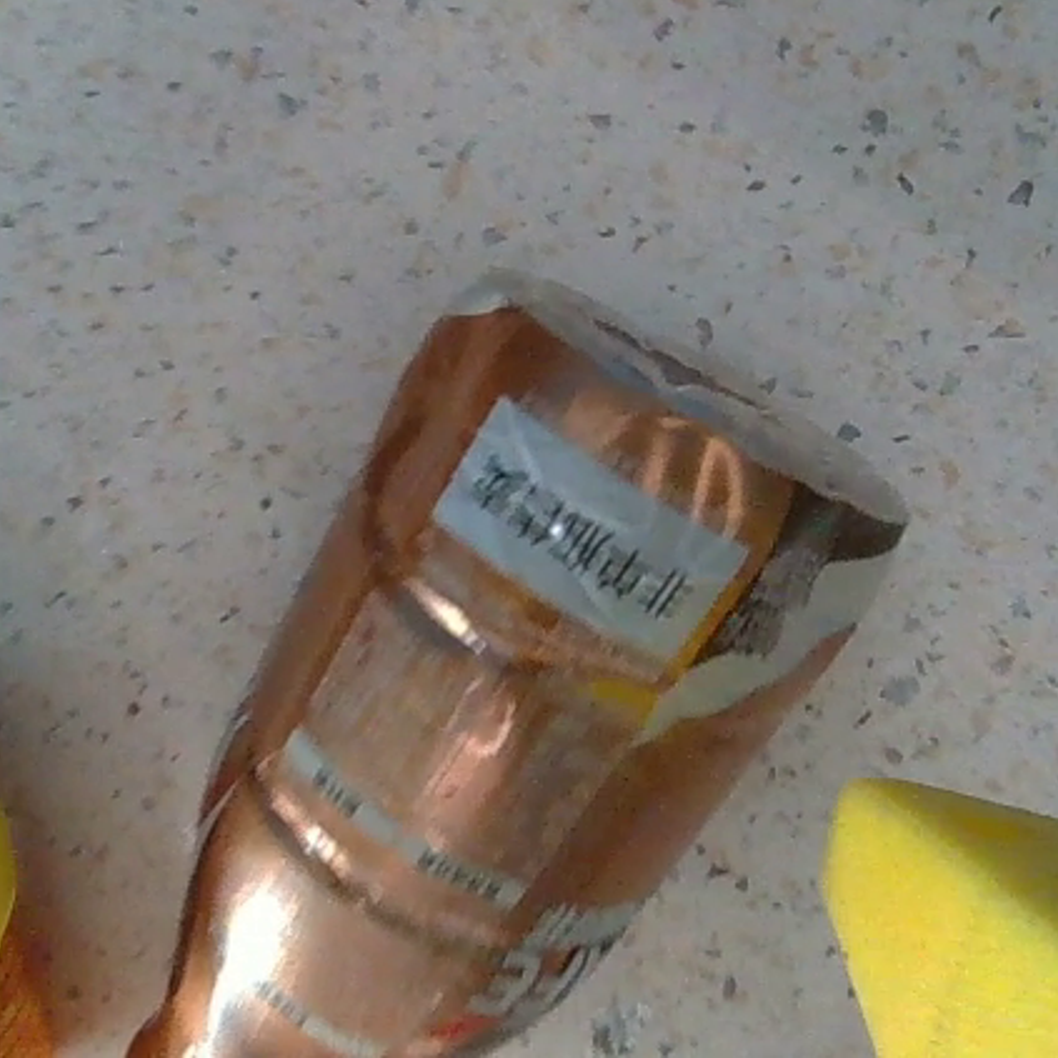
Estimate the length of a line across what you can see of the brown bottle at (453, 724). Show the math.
True size ≈ 5.3 cm
Opposite edges: (277, 638), (690, 841)
Size in the image = √((690 − 277)² + (841 − 638)²) = 460 px
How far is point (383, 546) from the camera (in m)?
0.104
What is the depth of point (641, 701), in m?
0.096
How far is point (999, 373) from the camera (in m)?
0.138
